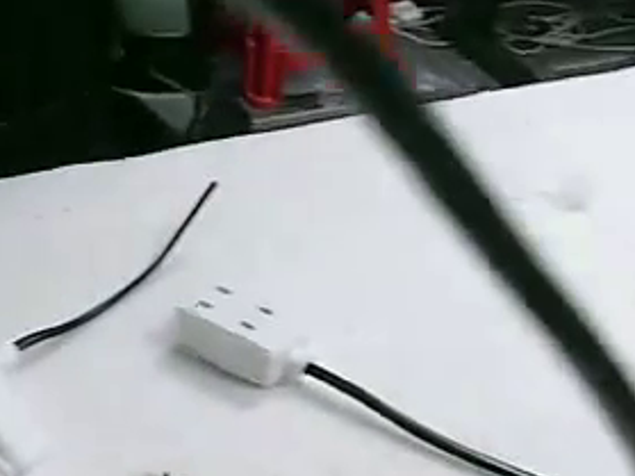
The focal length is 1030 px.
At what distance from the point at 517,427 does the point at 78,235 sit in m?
0.220

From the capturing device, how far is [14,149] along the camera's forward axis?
2.599ft

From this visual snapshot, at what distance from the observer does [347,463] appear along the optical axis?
1.207ft

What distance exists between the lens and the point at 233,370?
1.305 ft

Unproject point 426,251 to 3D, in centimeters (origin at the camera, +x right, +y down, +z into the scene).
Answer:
(5.0, 0.7, 48.3)

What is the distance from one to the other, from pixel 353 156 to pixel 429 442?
0.216 meters

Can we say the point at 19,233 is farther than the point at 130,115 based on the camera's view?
No

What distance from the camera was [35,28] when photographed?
29.27 inches

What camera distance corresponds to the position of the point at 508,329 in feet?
1.437

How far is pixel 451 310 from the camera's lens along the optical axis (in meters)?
0.446

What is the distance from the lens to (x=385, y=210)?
511mm

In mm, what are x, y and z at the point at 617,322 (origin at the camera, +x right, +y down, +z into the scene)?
(127, 36, 447)

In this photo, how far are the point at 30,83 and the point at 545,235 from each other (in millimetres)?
435

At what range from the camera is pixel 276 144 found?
22.08 inches

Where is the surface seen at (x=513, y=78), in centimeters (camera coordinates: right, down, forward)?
(44.4, -36.1, 242.3)

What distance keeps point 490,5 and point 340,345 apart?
2317 mm

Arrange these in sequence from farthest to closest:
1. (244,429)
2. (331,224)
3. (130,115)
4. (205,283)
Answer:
(130,115) → (331,224) → (205,283) → (244,429)

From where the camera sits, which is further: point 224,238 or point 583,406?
point 224,238

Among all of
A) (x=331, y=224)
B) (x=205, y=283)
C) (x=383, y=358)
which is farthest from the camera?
(x=331, y=224)

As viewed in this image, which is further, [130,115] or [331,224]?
[130,115]

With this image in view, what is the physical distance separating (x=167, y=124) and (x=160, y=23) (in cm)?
10.1

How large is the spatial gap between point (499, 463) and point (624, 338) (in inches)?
4.05

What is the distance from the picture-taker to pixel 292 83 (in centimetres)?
219.5
